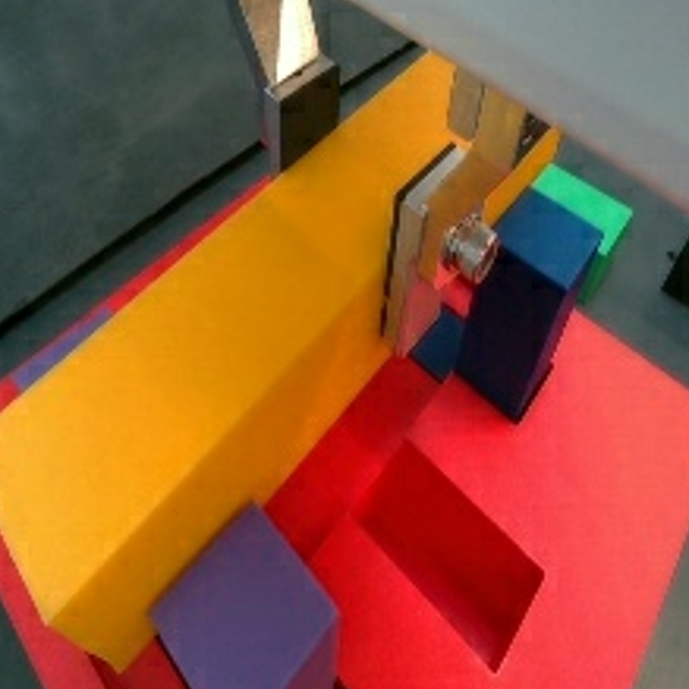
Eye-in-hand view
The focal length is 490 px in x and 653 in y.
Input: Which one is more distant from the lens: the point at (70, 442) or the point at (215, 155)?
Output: The point at (215, 155).
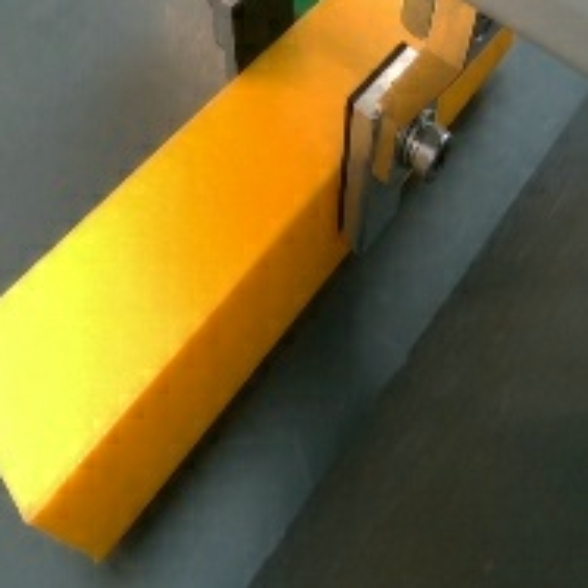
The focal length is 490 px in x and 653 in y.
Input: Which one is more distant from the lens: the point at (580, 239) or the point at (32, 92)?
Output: The point at (32, 92).
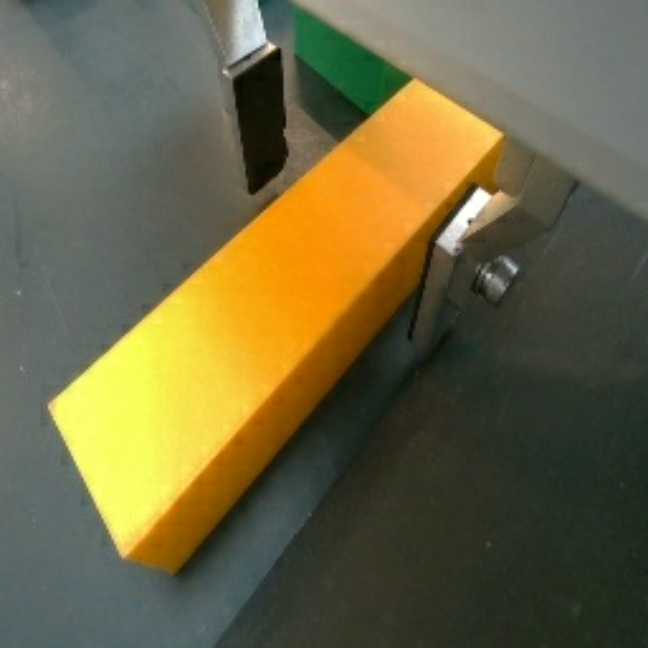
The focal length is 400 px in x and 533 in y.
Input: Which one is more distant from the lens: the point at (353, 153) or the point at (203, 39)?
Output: The point at (203, 39).
